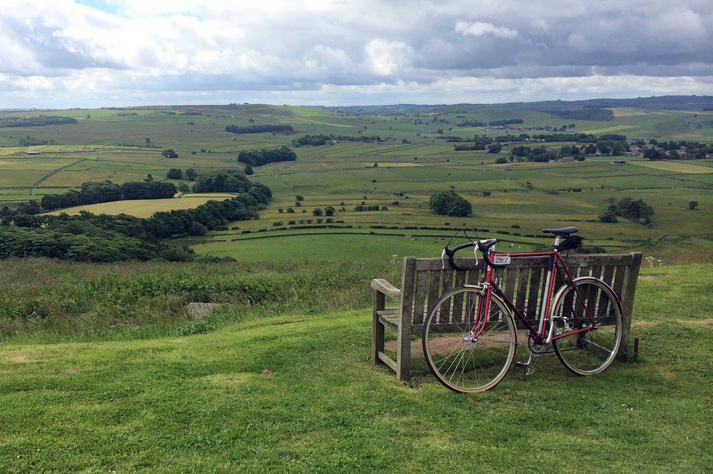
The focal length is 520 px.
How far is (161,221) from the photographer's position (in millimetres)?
57000

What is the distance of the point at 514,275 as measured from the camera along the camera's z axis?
20.8ft

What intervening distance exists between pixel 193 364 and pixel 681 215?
6631cm

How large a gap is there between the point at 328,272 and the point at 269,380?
8.48m

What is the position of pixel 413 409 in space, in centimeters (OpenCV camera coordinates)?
(62, 187, 560)

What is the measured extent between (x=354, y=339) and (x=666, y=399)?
14.0ft

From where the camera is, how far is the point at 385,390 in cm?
609

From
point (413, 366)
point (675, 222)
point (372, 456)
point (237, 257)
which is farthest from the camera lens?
point (675, 222)

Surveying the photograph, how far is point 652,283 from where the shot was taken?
12023 mm

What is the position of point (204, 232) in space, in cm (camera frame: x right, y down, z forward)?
(-1741, -52, 5916)

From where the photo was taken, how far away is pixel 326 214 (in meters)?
67.8

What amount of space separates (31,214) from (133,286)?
60.3 metres

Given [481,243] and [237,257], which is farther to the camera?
[237,257]

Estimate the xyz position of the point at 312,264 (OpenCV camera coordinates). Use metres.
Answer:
(-1.61, 1.02, 19.14)

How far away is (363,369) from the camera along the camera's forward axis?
6.86 metres

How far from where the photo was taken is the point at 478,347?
23.7ft

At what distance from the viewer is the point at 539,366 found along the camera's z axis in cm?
688

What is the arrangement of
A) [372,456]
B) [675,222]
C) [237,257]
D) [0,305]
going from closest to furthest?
[372,456] → [0,305] → [237,257] → [675,222]

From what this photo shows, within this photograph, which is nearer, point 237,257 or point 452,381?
point 452,381

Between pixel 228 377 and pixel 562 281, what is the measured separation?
4408mm

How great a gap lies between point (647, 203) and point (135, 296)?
67221 mm

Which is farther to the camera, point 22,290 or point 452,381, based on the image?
point 22,290

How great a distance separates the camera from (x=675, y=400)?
19.3 feet
